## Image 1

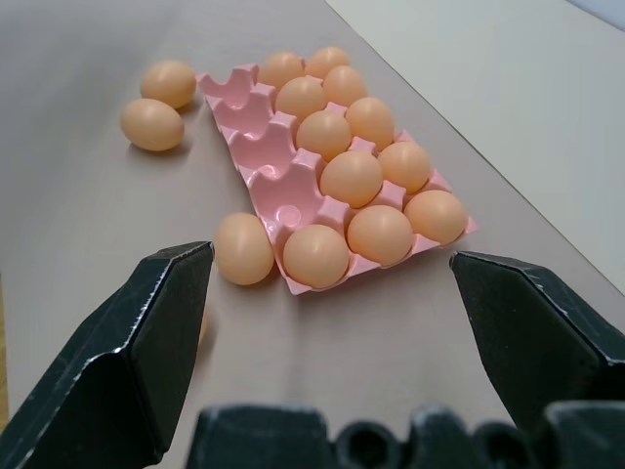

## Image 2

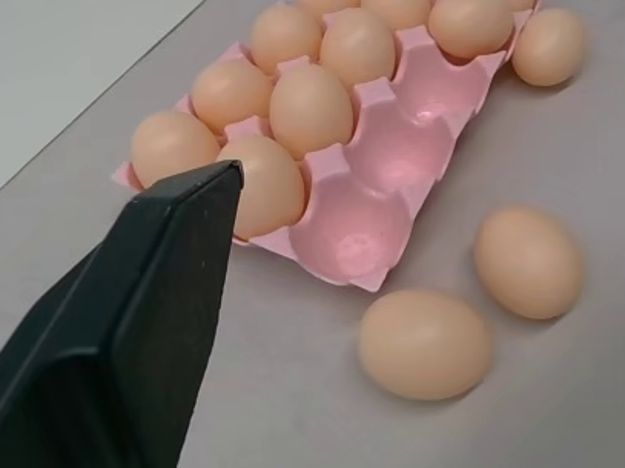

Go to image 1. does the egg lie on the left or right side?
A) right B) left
B
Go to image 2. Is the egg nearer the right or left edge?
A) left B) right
B
